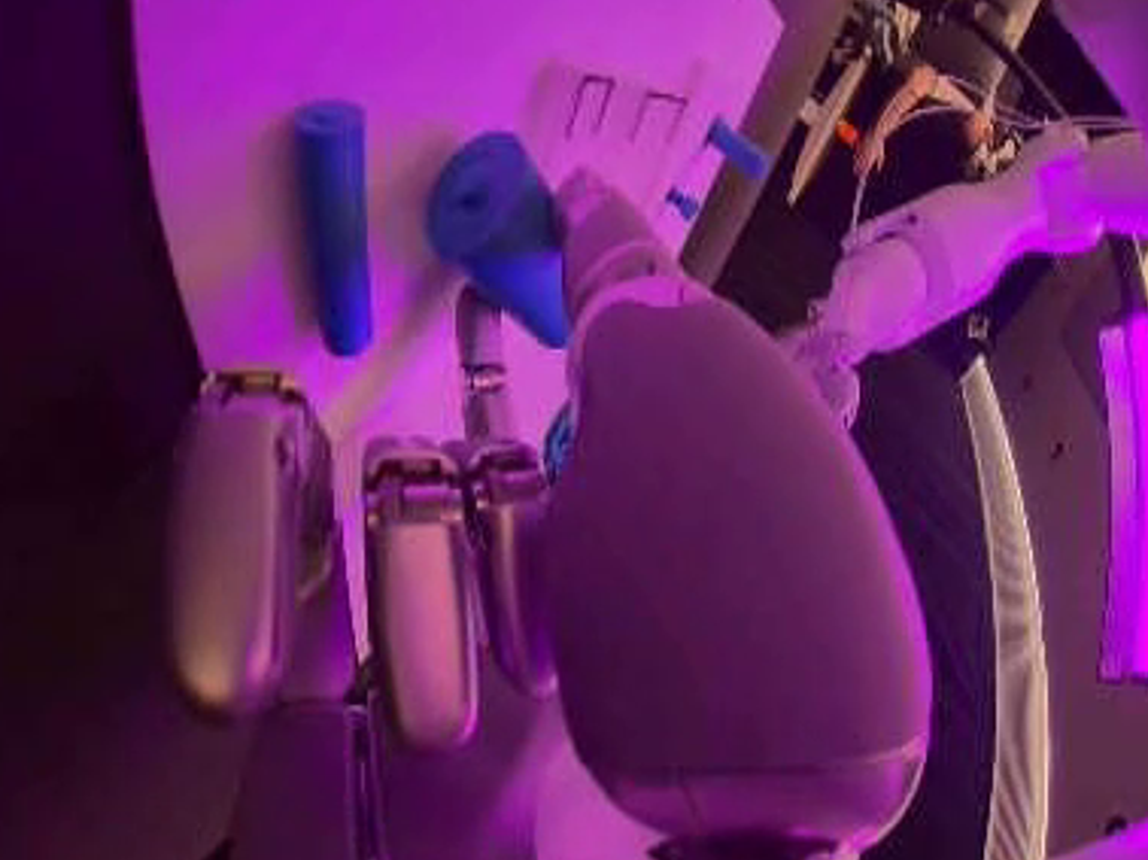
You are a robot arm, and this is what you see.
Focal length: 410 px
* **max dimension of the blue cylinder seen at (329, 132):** 5.0 centimeters
